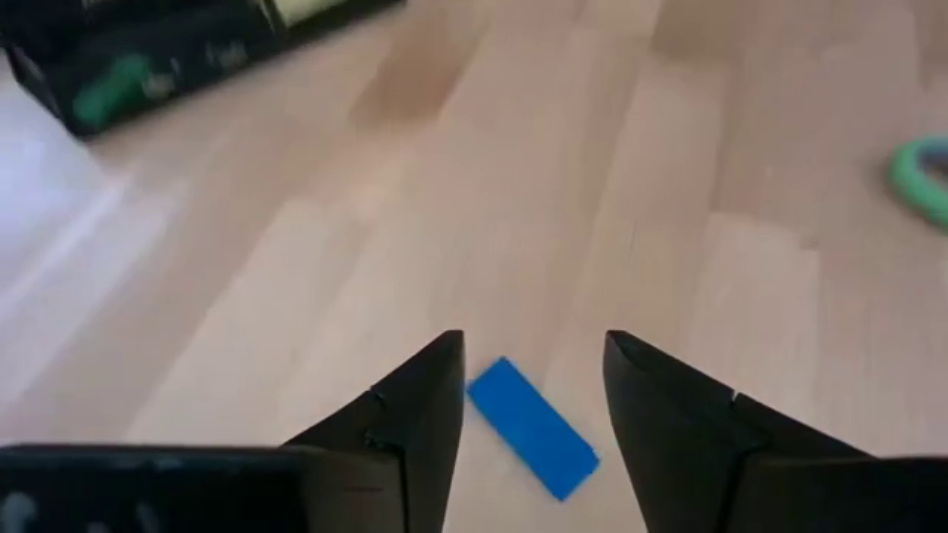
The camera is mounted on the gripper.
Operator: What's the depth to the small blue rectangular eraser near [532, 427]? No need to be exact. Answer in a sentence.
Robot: The estimated depth of the small blue rectangular eraser near [532, 427] from the camera is 7 inches.
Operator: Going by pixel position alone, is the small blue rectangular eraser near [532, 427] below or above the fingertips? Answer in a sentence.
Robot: The small blue rectangular eraser near [532, 427] appears below the fingertips in the frame.
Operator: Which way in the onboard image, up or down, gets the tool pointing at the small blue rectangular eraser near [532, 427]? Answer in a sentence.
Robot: To be aimed dead at the small blue rectangular eraser near [532, 427], I should move in my camera view down.
